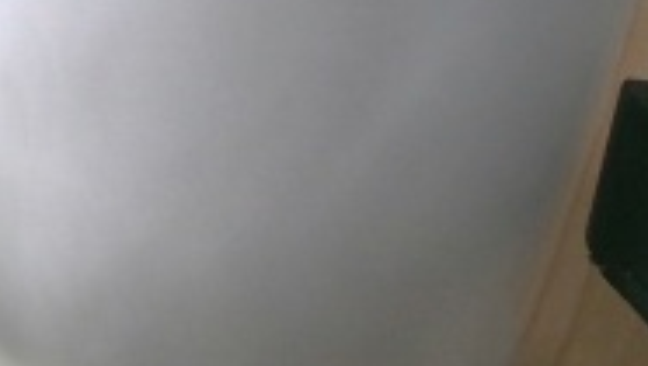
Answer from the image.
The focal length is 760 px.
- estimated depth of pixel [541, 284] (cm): 13.5
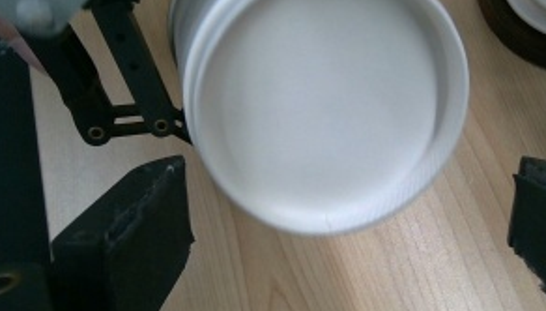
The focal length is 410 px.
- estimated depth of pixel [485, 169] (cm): 20.5
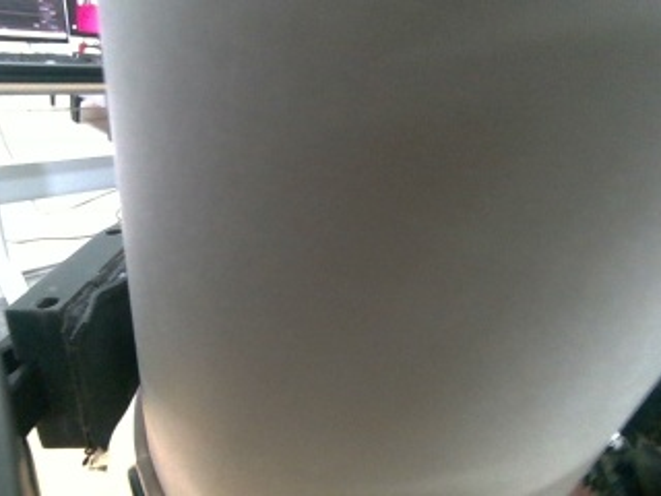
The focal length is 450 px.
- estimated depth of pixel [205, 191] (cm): 5.0
